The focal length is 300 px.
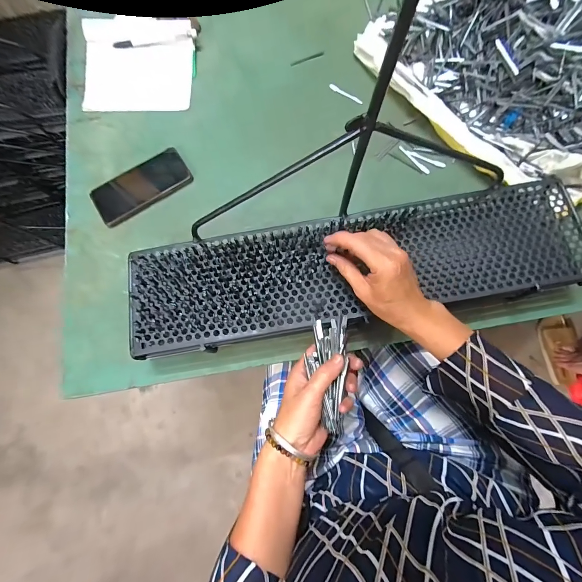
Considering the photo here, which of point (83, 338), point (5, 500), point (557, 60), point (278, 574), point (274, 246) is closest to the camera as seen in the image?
point (278, 574)

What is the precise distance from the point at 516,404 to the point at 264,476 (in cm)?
25.4

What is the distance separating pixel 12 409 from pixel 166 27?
1.268m

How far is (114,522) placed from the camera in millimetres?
964

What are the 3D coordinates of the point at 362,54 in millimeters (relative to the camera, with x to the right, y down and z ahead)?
(128, -425, 535)

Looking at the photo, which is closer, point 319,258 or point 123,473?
point 319,258

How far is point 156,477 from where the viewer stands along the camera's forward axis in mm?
970

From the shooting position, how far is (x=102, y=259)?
1.582 feet

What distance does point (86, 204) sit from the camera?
1.641ft

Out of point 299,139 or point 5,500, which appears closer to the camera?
point 299,139

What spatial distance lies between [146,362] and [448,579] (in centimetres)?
40.2

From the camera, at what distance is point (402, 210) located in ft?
1.320

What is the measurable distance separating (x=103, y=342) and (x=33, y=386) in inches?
37.29

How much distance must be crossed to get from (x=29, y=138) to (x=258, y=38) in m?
0.770

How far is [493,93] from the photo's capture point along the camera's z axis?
493 mm

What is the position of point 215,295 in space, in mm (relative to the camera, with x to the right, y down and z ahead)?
(-98, 6, 388)

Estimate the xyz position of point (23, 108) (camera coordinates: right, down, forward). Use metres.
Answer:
(-0.730, -0.498, 0.812)

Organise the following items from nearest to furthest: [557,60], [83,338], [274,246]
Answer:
1. [274,246]
2. [83,338]
3. [557,60]

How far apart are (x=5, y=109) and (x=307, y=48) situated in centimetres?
83.3

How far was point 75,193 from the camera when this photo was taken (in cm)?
50.6

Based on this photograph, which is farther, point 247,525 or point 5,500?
point 5,500

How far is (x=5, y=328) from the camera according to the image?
1.089 meters

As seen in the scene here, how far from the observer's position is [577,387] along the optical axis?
3.101 feet
